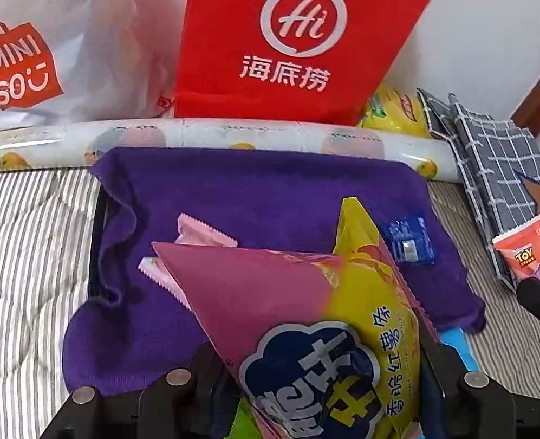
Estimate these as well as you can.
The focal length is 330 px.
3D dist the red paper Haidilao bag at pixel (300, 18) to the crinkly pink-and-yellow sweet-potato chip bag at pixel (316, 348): 11.9 inches
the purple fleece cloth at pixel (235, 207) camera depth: 12.5 inches
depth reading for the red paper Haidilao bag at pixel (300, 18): 10.9 inches
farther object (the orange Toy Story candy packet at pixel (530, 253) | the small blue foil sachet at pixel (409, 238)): the small blue foil sachet
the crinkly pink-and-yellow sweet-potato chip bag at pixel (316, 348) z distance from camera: 3.0 inches
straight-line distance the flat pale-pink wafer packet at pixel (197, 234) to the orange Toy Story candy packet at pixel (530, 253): 9.4 inches
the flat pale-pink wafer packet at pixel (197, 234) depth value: 10.4 inches
